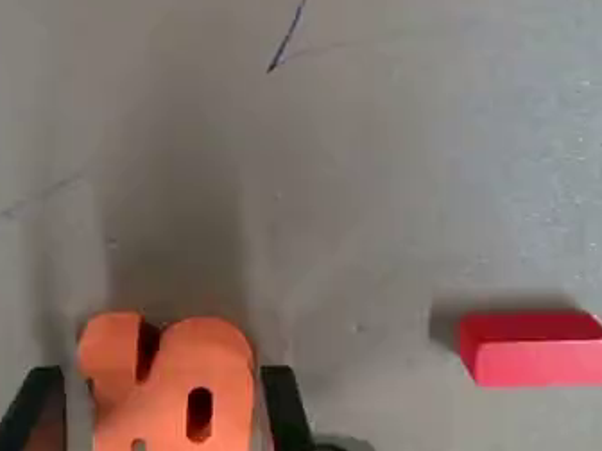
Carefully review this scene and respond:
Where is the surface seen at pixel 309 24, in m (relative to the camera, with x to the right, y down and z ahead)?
(0.002, -0.042, 0.142)

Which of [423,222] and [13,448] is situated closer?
[13,448]

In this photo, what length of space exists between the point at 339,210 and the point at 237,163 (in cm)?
2.5

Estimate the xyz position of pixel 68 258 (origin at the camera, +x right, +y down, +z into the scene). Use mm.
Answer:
(-53, 8, 154)

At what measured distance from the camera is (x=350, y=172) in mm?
156

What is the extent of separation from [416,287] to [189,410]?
0.059 metres

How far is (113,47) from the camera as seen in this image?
0.454 ft

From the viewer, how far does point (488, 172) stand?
160 mm

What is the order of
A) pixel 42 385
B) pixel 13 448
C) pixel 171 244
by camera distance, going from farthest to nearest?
1. pixel 171 244
2. pixel 42 385
3. pixel 13 448

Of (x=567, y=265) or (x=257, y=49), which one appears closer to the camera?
(x=257, y=49)

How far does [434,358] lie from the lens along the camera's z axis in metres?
0.176

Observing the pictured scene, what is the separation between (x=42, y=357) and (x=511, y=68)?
0.410 feet

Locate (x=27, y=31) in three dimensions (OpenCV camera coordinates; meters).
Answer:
(-0.056, -0.040, 0.135)

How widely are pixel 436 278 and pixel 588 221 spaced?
0.036 metres

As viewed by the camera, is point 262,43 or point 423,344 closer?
point 262,43

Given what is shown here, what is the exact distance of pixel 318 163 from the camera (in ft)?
0.505

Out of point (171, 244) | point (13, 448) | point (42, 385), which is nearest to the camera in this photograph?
point (13, 448)

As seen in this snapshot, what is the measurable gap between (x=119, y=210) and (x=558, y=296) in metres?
0.104

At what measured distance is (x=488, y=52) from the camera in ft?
0.492

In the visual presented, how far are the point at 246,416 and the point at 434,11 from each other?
0.317 ft

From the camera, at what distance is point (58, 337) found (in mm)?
161

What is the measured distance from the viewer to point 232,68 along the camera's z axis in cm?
14.4

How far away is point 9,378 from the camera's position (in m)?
0.164
